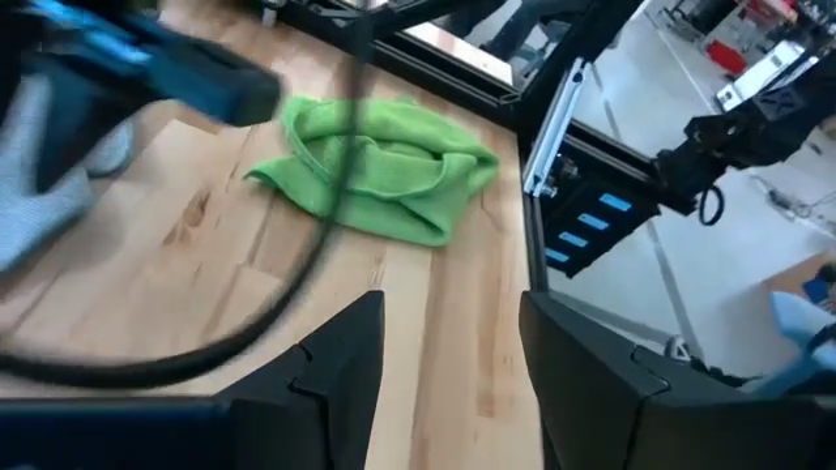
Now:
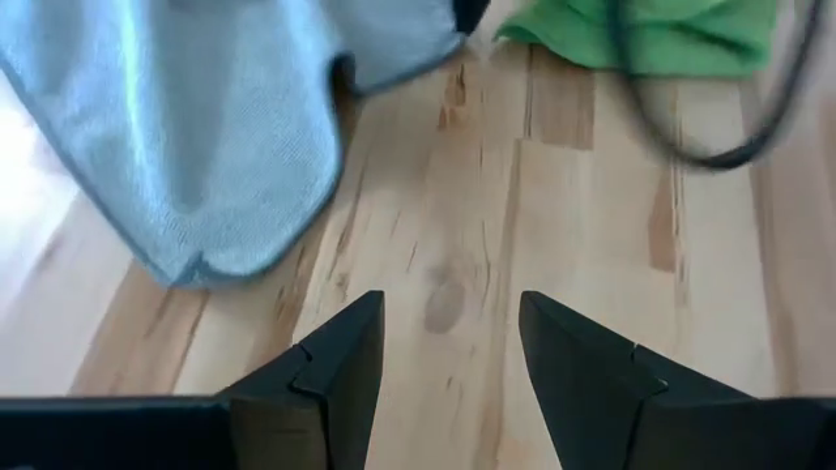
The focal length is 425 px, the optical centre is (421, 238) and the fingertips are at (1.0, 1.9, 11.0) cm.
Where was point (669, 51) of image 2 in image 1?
[382, 217]
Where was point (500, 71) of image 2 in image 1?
[243, 204]
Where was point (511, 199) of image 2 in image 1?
[212, 319]
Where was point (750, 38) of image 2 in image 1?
[437, 220]
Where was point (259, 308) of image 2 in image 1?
out of view
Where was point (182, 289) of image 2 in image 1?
out of view
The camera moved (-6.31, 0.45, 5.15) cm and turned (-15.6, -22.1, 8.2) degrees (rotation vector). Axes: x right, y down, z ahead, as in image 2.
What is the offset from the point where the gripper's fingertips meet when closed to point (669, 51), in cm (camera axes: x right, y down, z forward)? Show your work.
Match in image 1: (382, 217)
Lens distortion: small
Corrected for the turn = (382, 217) rotated by (15.6, 22.1, -8.2) degrees = (541, 86)
Disparity in x = 541 − 669 = -128 px
Pixels from centre = 541 − 421 = 120 px
Depth = (focal length × move right − pixels from centre × move ahead) / disparity = (425 × (-6.31) − 120 × 5.15) / (-128) = (-2681.75 − 618) / (-128) = -3299.75 / (-128) = 25.8 cm
Right of the camera ≈ 15.3 cm
Down from the camera ≈ -11.5 cm
From the fingertips = (right, down, depth) − fingertips = (15.3, -11.5, 25.8) − (1.0, 1.9, 11.0) = (14.3, -13.4, 14.8) cm
Would the fingertips close on that exact spot? no
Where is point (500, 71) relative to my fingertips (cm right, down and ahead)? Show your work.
Match in image 1: (243, 204)
Lens distortion: small
Corrected for the turn = (243, 204) rotated by (15.6, 22.1, -8.2) degrees = (401, 103)
Disparity in x = 401 − 500 = -99 px
Pixels from centre = 401 − 421 = -20 px
Depth = (focal length × move right − pixels from centre × move ahead) / disparity = (425 × (-6.31) − (-20) × 5.15) / (-99) = (-2681.75 − (-103)) / (-99) = -2578.75 / (-99) = 26.0 cm
Right of the camera ≈ 4.9 cm
Down from the camera ≈ -10.4 cm
From the fingertips = (right, down, depth) − fingertips = (4.9, -10.4, 26.0) − (1.0, 1.9, 11.0) = (3.9, -12.3, 15.0) cm
Would the fingertips close on that exact spot? no
